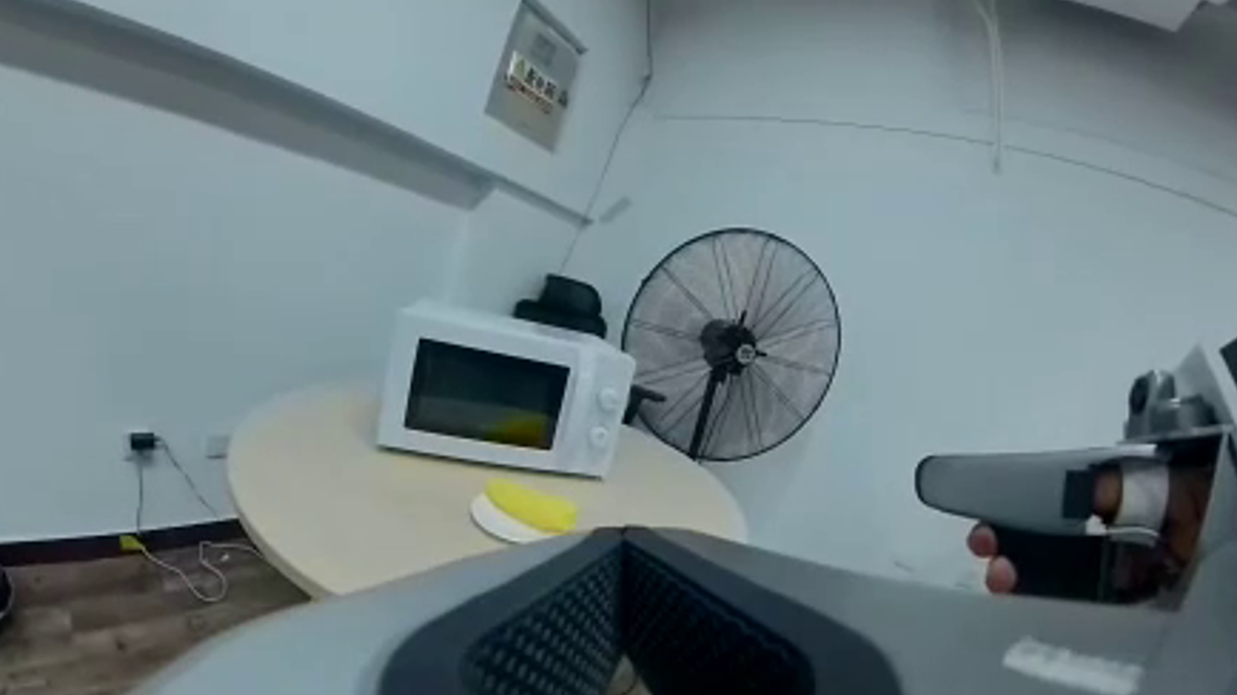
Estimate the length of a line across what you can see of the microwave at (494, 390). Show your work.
Physical span ≈ 42.6 cm
Edge pixels: (389, 370), (621, 416)
Span in the image = √((621 - 389)² + (416 - 370)²) = 237 px
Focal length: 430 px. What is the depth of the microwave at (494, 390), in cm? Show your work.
Depth = focal length × physical span / span in the image = 430 × 42.6 / 237 = 77.3 cm
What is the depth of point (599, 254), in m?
2.261
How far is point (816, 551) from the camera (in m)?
1.623
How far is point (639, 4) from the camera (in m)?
2.062
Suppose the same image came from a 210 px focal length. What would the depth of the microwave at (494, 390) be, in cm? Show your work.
Depth = focal length × physical span / span in the image = 210 × 42.6 / 237 = 37.7 cm
